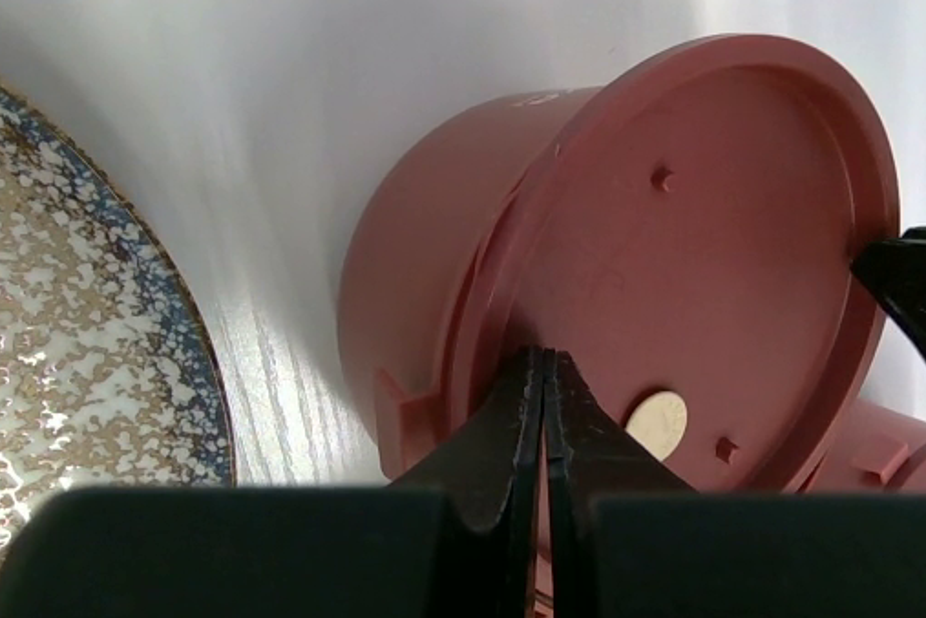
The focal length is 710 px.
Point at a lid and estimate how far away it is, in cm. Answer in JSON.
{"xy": [676, 244], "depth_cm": 16.8}
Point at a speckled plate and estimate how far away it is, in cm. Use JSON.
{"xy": [92, 366], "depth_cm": 18.2}
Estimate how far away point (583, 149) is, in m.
0.136
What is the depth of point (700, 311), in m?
0.180
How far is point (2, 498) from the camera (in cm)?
17.7
